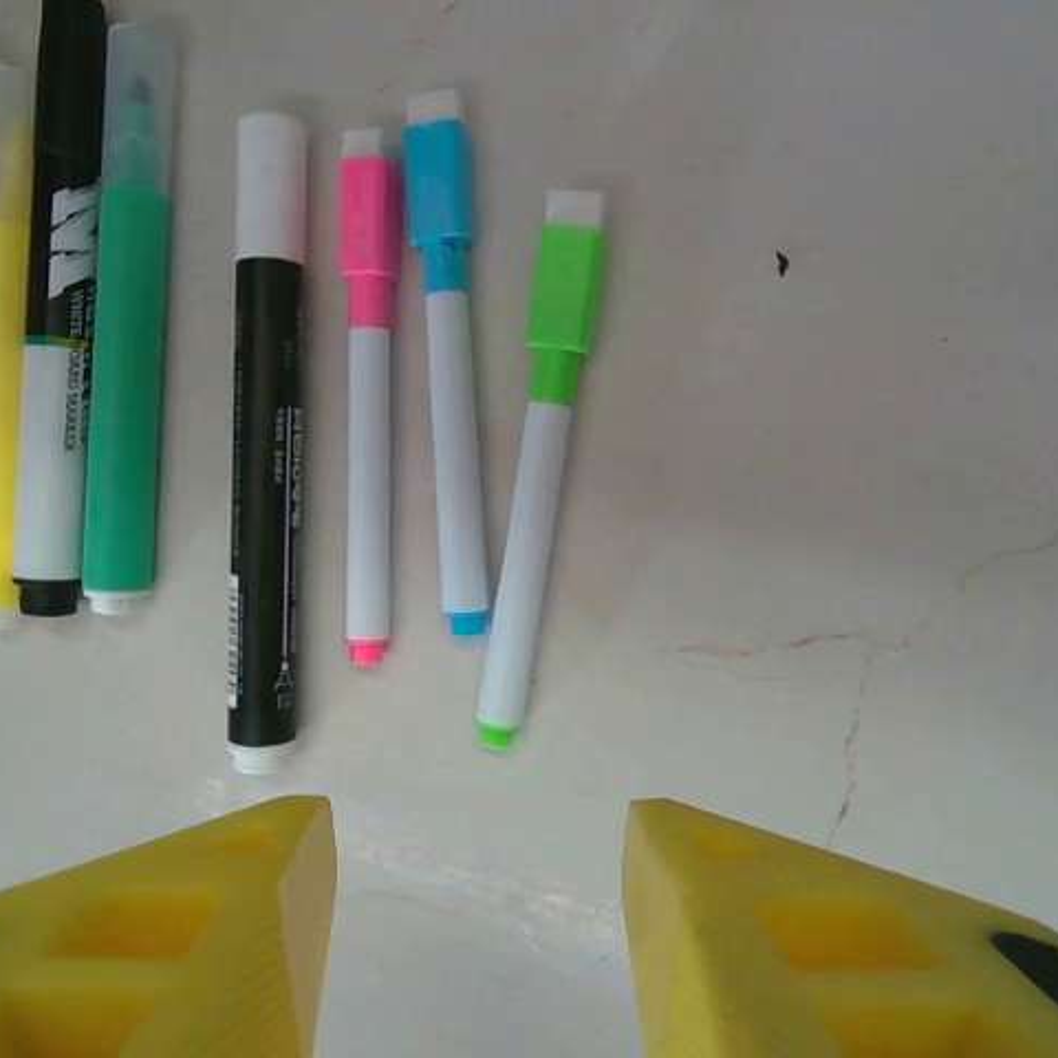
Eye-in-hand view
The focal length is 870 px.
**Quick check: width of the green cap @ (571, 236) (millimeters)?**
About 13 millimeters.

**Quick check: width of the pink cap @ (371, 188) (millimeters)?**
About 13 millimeters.

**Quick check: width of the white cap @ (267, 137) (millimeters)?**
About 15 millimeters.

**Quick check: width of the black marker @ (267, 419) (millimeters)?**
About 15 millimeters.

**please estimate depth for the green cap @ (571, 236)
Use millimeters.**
About 171 millimeters.

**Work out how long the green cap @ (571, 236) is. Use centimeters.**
About 4.2 centimeters.

